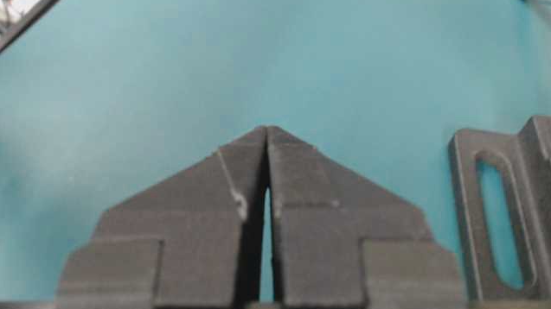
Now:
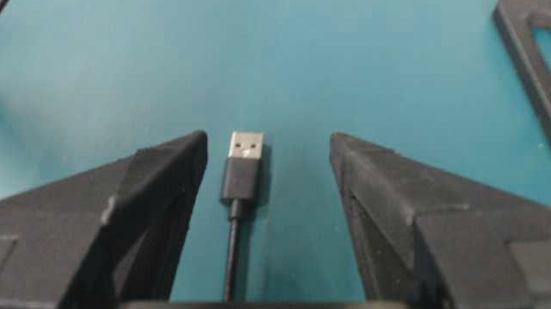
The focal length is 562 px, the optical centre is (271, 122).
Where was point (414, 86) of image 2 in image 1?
hidden
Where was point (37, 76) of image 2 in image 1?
[23, 117]
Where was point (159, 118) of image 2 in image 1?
[116, 180]
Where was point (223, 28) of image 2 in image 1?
[199, 110]
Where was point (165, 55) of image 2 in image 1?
[140, 123]
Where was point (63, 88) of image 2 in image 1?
[42, 133]
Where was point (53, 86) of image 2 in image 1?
[34, 129]
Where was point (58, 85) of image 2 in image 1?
[39, 129]
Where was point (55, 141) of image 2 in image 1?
[19, 179]
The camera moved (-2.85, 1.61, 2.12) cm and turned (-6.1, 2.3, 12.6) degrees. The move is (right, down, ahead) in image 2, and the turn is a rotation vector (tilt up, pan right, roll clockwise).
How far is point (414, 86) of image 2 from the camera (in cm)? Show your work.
Match in image 1: hidden, so can't triangulate
Depth by eye: about 23.1 cm
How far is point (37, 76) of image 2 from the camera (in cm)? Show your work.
Match in image 1: (23, 117)
Lens distortion: small
With the camera's turn undone = (23, 117) rotated by (6.1, -2.3, -12.6) degrees = (-6, 115)
Shift in x = -6 - 37 = -43 px
Pixels from centre = -6 - 271 = -277 px
Depth = (focal length * move right - pixels from centre * move ahead) / shift = (562 * (-2.85) - (-277) * 2.12) / (-43) = (-1601.7 - (-587.24)) / (-43) = -1014.46 / (-43) = 23.6 cm
